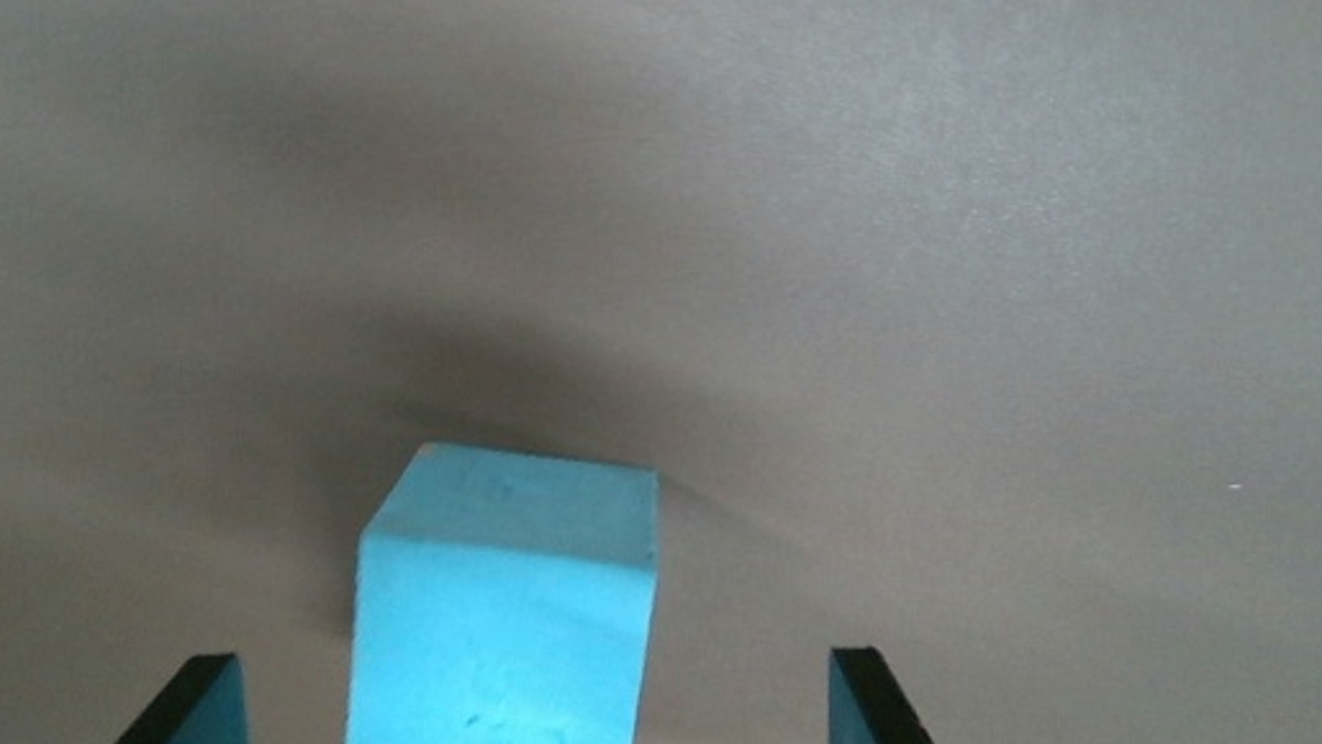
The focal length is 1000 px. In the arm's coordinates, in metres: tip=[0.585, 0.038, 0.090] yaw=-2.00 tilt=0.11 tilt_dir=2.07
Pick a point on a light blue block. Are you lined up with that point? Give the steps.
Light blue block: at (504, 565)
Where the gripper would land: (562, 549)
Gap right in the picture ~ -0.012 m
Gap up in the picture ~ -0.001 m
Picture right, in the arm's axes = (cos(yaw), sin(yaw)) = (cos(-2.00), sin(-2.00)) = (-0.416, -0.909)
Picture up, in the arm's axes = (-sin(yaw), cos(yaw)) = (0.909, -0.416)
Move = gap right * picture right + gap up * picture up = -0.012 * (-0.416, -0.909) + (-0.001) * (0.909, -0.416) = (0.004, 0.011) m
Target = tip + move = (0.585, 0.038) + (0.004, 0.011) = (0.589, 0.049) m
Distance to move = sqrt(0.004**2 + 0.011**2) = 0.012 m
Lined up (within 0.02 m)? 0.012 < 0.02, so yes
